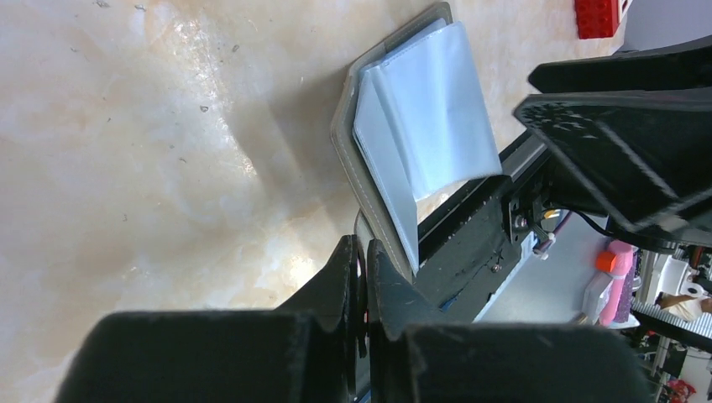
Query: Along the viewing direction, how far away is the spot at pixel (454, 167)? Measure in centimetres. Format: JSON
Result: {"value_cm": 23.2}
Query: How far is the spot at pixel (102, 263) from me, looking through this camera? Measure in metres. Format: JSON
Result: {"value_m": 0.136}
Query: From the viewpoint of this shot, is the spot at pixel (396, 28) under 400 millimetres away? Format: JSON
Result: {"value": true}
